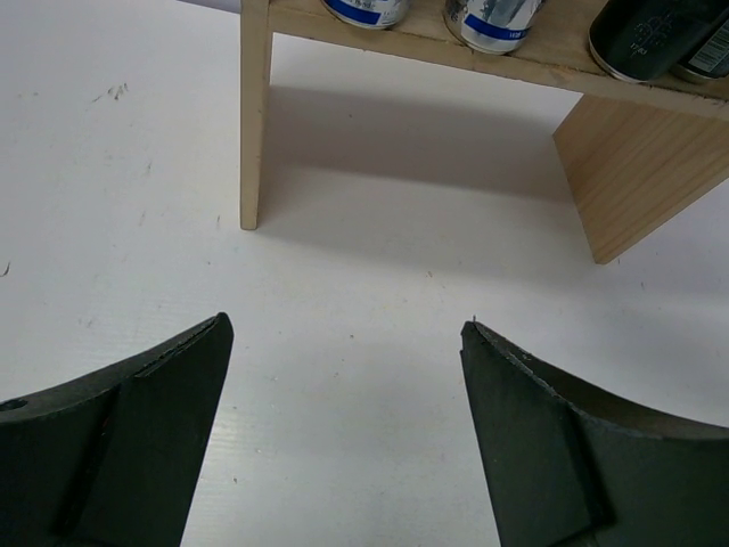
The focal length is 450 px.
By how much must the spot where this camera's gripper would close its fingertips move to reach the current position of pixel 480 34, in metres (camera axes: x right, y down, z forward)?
(0.072, -0.154, 0.101)

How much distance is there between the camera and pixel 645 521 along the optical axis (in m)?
0.057

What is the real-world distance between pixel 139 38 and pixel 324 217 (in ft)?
0.999

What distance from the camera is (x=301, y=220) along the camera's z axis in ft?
1.415

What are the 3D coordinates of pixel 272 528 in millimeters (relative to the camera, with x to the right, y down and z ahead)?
(-62, 174, 306)

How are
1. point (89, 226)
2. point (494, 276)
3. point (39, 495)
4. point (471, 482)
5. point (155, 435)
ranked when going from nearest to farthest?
point (39, 495), point (155, 435), point (471, 482), point (89, 226), point (494, 276)

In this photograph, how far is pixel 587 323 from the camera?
1.487 ft

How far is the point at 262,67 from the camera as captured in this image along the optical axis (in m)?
0.265

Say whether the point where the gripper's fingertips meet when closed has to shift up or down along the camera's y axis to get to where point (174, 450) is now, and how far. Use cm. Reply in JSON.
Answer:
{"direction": "down", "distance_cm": 2.5}

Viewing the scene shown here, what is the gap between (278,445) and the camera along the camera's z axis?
1.090 feet

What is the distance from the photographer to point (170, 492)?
0.345 feet

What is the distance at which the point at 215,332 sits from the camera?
137mm

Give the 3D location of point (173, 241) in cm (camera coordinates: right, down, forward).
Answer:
(-16.6, -3.1, 39.0)

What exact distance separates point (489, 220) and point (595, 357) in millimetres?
175

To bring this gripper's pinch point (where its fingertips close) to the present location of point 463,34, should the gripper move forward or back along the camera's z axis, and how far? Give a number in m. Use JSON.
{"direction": "forward", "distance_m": 0.105}

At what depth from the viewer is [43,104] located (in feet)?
1.396

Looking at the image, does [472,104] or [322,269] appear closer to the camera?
[322,269]

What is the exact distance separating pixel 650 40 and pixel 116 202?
1.372 feet

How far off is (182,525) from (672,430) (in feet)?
0.369

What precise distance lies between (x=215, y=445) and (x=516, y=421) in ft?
0.922

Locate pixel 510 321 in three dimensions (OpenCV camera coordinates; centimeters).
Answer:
(14.4, 4.4, 43.2)

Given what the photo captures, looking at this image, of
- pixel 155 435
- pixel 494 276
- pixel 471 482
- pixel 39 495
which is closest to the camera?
pixel 39 495

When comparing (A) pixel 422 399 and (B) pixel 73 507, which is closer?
(B) pixel 73 507

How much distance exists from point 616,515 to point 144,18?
2.069 feet

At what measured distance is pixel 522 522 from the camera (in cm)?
9.3

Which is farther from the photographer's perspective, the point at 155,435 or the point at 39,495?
the point at 155,435

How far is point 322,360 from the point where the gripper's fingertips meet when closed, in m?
0.229
